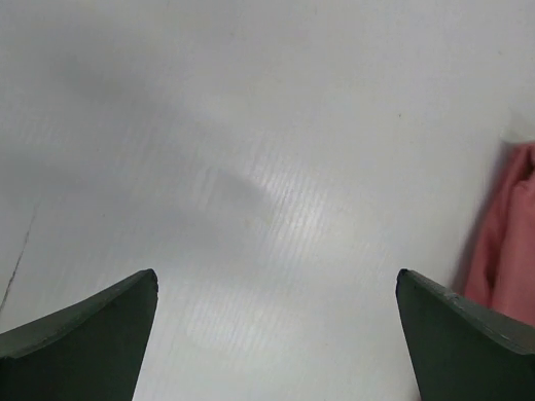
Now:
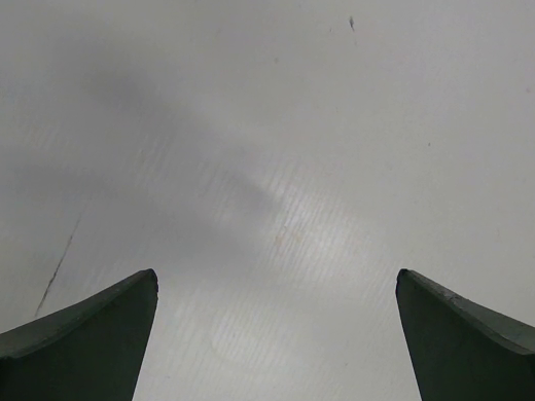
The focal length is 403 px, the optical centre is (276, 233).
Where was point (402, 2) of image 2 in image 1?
out of view
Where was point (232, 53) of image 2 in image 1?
[184, 28]
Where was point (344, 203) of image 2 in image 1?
[314, 180]
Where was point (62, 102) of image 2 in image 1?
[3, 90]
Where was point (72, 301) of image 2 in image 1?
[36, 299]
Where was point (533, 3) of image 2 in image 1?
out of view
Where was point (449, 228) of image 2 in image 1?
[424, 201]
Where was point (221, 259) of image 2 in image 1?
[189, 246]
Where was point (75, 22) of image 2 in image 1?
[8, 0]
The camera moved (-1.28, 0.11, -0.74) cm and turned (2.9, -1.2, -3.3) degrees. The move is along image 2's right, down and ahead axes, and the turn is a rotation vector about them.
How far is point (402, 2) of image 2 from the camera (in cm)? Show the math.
Same point in image 1: out of view, so can't triangulate
Depth by eye ≈ 23.6 cm
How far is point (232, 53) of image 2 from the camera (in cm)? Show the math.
Same point in image 1: (184, 28)
Lens distortion: small
With the camera's turn undone = (184, 28) rotated by (-2.9, 1.2, 3.3) degrees = (206, 49)
Disparity in x = 206 - 232 = -26 px
Pixels from centre = 206 - 276 = -70 px
Depth = (focal length × move right - pixels from centre × move ahead) / disparity = (403 × (-1.28) - (-70) × (-0.74)) / (-26) = (-515.84 - 51.8) / (-26) = -567.64 / (-26) = 21.8 cm
